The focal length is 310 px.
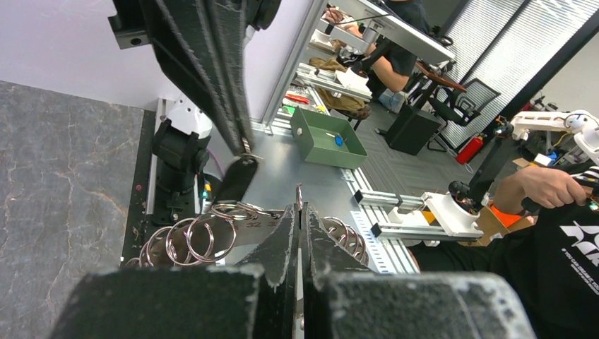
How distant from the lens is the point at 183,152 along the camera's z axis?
495 mm

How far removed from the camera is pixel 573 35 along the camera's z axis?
3301mm

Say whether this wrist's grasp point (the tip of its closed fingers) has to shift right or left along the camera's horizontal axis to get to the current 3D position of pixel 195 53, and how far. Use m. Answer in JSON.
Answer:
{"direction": "left", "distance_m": 0.051}

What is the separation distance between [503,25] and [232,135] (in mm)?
4752

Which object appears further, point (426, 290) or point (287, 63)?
point (287, 63)

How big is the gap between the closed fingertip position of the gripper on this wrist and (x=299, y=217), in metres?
0.024

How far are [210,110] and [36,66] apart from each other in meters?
0.717

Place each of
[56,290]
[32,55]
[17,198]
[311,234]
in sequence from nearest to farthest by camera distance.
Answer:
[311,234] → [56,290] → [17,198] → [32,55]

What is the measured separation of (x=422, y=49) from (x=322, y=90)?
1.886ft

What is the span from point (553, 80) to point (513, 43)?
24.98 inches

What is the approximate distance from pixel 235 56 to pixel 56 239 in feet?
1.489

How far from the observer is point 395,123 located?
3316mm

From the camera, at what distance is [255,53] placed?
76.8 cm

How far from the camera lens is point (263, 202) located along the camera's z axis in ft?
2.209

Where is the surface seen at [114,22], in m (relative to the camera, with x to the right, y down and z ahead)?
(-0.108, -0.084, 0.173)

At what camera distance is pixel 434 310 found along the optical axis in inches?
1.19

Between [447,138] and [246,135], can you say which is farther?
[447,138]

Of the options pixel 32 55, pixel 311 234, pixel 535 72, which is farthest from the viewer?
pixel 535 72

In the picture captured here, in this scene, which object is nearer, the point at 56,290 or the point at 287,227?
the point at 287,227

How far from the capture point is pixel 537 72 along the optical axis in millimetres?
3508

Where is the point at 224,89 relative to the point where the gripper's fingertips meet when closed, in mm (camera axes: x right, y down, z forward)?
(-40, -61, 8)

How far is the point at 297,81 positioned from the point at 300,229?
3.994 feet

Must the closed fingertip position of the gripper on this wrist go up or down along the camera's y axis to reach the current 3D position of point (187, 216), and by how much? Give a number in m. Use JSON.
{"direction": "down", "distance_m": 0.065}

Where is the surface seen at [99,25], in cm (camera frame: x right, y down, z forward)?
(-42.7, -30.3, 62.8)

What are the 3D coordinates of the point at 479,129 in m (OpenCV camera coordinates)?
(2.270, -0.526, 3.922)

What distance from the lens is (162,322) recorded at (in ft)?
0.096

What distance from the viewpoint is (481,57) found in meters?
3.986
